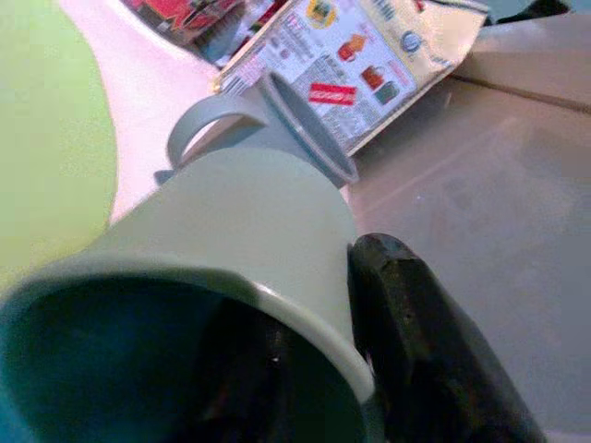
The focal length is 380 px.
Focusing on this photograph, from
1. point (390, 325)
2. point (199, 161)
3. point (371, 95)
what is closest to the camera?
point (390, 325)

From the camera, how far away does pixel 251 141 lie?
0.188 meters

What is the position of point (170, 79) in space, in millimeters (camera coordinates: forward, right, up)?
(297, -101, 109)

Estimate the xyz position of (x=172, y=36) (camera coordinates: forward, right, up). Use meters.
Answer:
(0.342, -0.114, 0.166)

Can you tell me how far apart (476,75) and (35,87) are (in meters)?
0.337

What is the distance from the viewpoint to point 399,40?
0.324 meters

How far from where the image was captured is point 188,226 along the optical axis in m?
0.069

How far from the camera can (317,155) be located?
186mm

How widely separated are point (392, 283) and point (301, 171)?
2.53 inches

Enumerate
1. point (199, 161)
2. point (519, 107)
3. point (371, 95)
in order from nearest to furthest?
point (199, 161), point (519, 107), point (371, 95)

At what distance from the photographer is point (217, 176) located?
95 mm

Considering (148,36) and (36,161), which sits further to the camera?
(148,36)

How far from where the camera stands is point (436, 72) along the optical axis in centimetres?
33.5

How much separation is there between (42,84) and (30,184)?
0.060 meters

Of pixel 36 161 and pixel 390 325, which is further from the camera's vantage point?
pixel 36 161

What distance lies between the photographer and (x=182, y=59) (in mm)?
347

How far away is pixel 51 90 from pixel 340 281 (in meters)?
0.164

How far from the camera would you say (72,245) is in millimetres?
127

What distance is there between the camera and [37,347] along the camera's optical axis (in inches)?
2.61

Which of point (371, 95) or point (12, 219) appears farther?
point (371, 95)

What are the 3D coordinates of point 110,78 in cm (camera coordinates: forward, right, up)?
(22.5, -11.3, 8.3)

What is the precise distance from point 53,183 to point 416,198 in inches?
9.10
